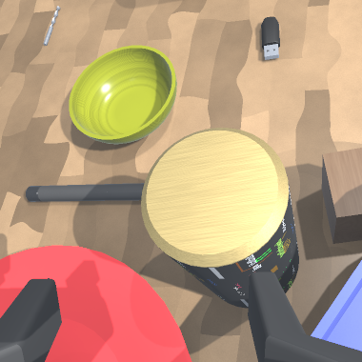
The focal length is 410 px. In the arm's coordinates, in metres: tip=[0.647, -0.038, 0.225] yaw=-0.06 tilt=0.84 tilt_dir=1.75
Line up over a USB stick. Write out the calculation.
USB stick: at (271, 37)
Going straight down, the gripper lands at: (248, 343)
Gap right in the image ≈ 0.043 m
Gap up in the image ≈ 0.241 m
Image right, in the arm's axes = (cos(yaw), sin(yaw)) = (cos(-0.06), sin(-0.06)) = (0.998, -0.060)
Image up, in the arm's axes = (-sin(yaw), cos(yaw)) = (0.060, 0.998)
Move = gap right × image right + gap up × image up = 0.043 × (0.998, -0.060) + 0.241 × (0.060, 0.998) = (0.057, 0.238) m
Target = tip + move = (0.647, -0.038) + (0.057, 0.238) = (0.704, 0.200) m
Length of the move = √(0.057² + 0.238²) = 0.245 m
Lined up before the move (within 0.02 m)? 0.245 ≥ 0.02, so no
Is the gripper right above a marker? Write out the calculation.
Marker: at (85, 192)
Going straight down, the gripper lands at: (248, 343)
Gap right in the image ≈ -0.119 m
Gap up in the image ≈ 0.118 m
Image right, in the arm's axes = (cos(yaw), sin(yaw)) = (cos(-0.06), sin(-0.06)) = (0.998, -0.060)
Image up, in the arm's axes = (-sin(yaw), cos(yaw)) = (0.060, 0.998)
Move = gap right × image right + gap up × image up = -0.119 × (0.998, -0.060) + 0.118 × (0.060, 0.998) = (-0.112, 0.125) m
Target = tip + move = (0.647, -0.038) + (-0.112, 0.125) = (0.535, 0.087) m
Length of the move = √((-0.112)² + 0.125²) = 0.168 m
Lined up (within 0.02 m)? 0.168 ≥ 0.02, so no
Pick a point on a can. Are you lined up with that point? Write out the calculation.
Can: at (223, 211)
Going straight down, the gripper lands at: (248, 343)
Gap right in the image ≈ 0.011 m (as if seen from straight overhead; perspective puts the point's pixel left of the landing spot)
Gap up in the image ≈ 0.043 m
Image right, in the arm's axes = (cos(yaw), sin(yaw)) = (cos(-0.06), sin(-0.06)) = (0.998, -0.060)
Image up, in the arm's axes = (-sin(yaw), cos(yaw)) = (0.060, 0.998)
Move = gap right × image right + gap up × image up = 0.011 × (0.998, -0.060) + 0.043 × (0.060, 0.998) = (0.014, 0.042) m
Target = tip + move = (0.647, -0.038) + (0.014, 0.042) = (0.661, 0.004) m
Length of the move = √(0.014² + 0.042²) = 0.044 m
Lined up (within 0.02 m)? 0.044 ≥ 0.02, so no
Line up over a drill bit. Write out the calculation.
Drill bit: at (51, 27)
Going straight down, the gripper lands at: (248, 343)
Gap right in the image ≈ -0.184 m
Gap up in the image ≈ 0.329 m
Image right, in the arm's axes = (cos(yaw), sin(yaw)) = (cos(-0.06), sin(-0.06)) = (0.998, -0.060)
Image up, in the arm's axes = (-sin(yaw), cos(yaw)) = (0.060, 0.998)
Move = gap right × image right + gap up × image up = -0.184 × (0.998, -0.060) + 0.329 × (0.060, 0.998) = (-0.164, 0.339) m
Target = tip + move = (0.647, -0.038) + (-0.164, 0.339) = (0.483, 0.301) m
Length of the move = √((-0.164)² + 0.339²) = 0.377 m
Lined up before the move (within 0.02 m)? 0.377 ≥ 0.02, so no
